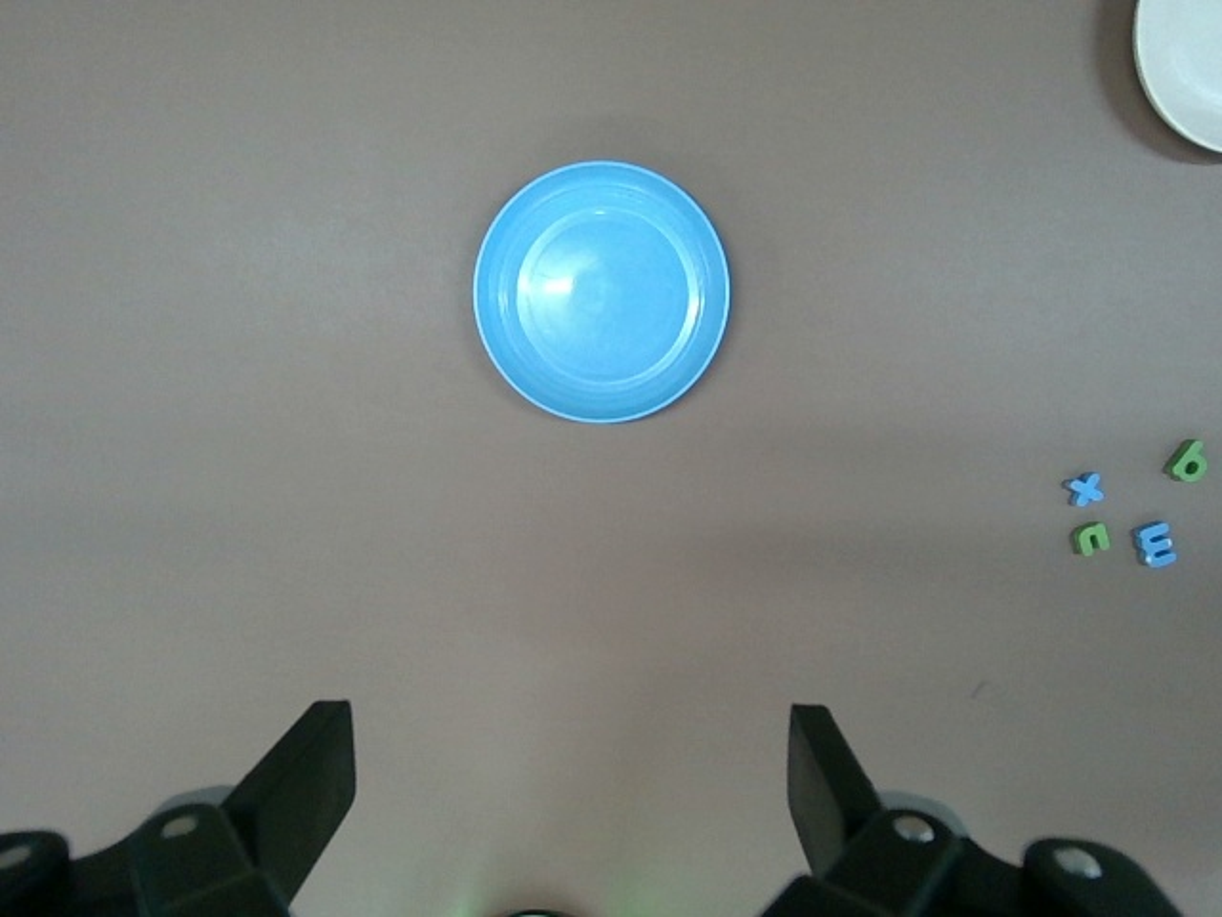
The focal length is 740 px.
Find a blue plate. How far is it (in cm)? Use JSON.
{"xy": [600, 268], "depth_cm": 58.9}
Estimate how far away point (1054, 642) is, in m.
0.644
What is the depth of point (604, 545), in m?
0.635
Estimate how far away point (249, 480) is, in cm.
63.1
